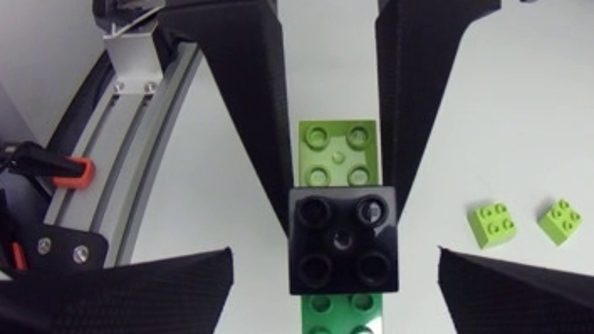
Input: I need to know which of the spot at (269,269) and the spot at (381,190) is farther from the camera.
A) the spot at (269,269)
B) the spot at (381,190)
Output: A)
Input: Quick one: depth of the spot at (480,61)?
A) 209 millimetres
B) 444 millimetres
Output: B)
Input: Depth check: which is nearer the camera, the spot at (569,135) or the spot at (430,61)?
A) the spot at (430,61)
B) the spot at (569,135)
Output: A)
